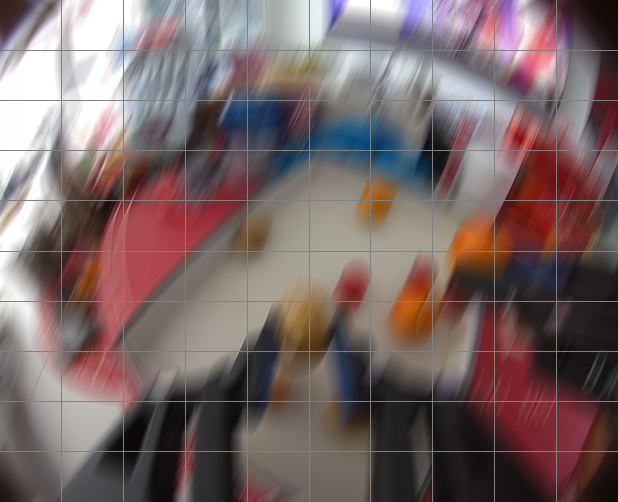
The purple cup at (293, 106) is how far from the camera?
23.2 cm.
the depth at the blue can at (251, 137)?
21.6 cm.
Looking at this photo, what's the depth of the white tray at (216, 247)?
18.5 cm.
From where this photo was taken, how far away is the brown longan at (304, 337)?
10.2 cm.
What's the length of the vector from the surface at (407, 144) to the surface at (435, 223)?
11.5 cm.
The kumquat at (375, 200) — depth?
21.7 cm.
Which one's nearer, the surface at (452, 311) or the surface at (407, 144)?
The surface at (452, 311).
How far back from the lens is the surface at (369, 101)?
24.2 cm.
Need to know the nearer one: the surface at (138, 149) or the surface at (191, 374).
The surface at (191, 374).
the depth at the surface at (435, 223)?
24.1 cm.
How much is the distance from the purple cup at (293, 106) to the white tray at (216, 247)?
18.5 cm.
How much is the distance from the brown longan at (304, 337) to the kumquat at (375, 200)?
16.4 cm.
